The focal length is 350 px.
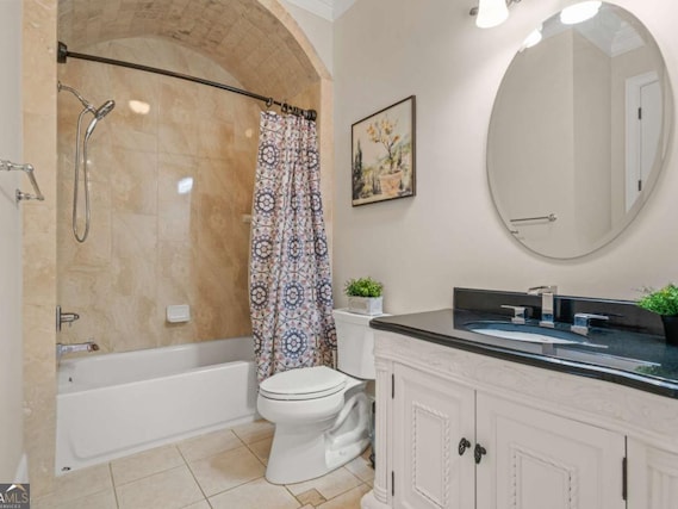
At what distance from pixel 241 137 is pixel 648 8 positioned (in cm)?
252

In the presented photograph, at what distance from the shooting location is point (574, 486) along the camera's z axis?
2.67 ft

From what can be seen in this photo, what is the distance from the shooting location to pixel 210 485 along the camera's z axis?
1.58 m

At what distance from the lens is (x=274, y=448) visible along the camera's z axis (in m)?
1.65

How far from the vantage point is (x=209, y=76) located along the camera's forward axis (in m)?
2.72

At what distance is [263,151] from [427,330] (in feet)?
5.24

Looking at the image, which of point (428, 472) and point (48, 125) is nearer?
point (428, 472)

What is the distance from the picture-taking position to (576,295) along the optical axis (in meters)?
1.27

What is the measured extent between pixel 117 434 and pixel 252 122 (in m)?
2.39

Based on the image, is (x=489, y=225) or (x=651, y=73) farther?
(x=489, y=225)

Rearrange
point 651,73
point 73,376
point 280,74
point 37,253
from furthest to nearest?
point 280,74
point 73,376
point 37,253
point 651,73

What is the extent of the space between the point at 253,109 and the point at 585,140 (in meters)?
2.48

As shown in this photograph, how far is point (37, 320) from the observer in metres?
1.51

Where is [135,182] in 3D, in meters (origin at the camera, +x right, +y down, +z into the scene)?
(-1.44, -0.51, 2.43)

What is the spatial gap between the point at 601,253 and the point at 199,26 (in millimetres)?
2694

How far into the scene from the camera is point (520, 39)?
55.8 inches

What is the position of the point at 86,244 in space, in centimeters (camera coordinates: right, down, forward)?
(-168, -6, 228)

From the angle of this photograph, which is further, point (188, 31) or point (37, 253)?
point (188, 31)

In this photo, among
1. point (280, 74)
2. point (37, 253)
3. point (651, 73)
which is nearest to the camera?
point (651, 73)

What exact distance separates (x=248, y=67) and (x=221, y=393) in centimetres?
237

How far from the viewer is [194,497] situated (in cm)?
150

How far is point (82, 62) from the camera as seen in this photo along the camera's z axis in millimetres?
2254

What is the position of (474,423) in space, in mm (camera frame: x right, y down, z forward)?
(392, 489, 1006)
